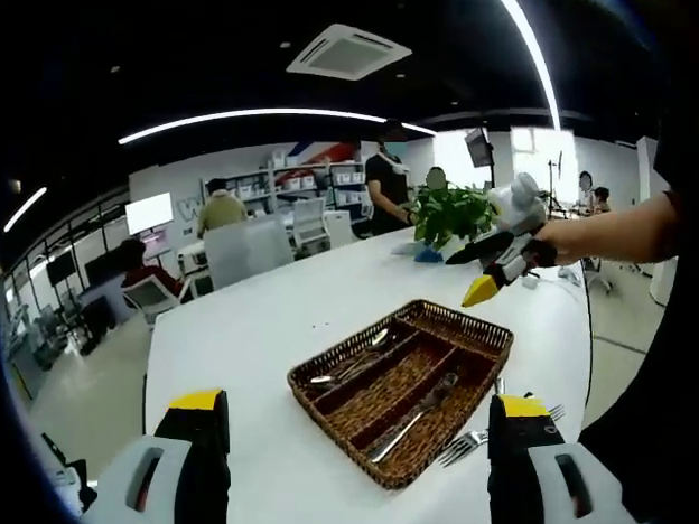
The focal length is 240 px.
Of the spot at (538, 230) and the spot at (361, 109), the camera is closer to the spot at (538, 230).
Straight-line distance, the spot at (188, 286) to the spot at (192, 198): 148.9 inches.
Of the pair the spot at (546, 312) and the spot at (259, 392), the one farther out is the spot at (546, 312).
The estimated depth of the spot at (326, 479) from the camera is 8.1 inches.
The z-distance from the camera to the spot at (188, 286) is 70.0 inches.
The straight-line distance between the spot at (361, 109) and the spot at (259, 392) is 205.8 inches.
From the viewpoint of this photo, the spot at (192, 198) is 173.3 inches away.
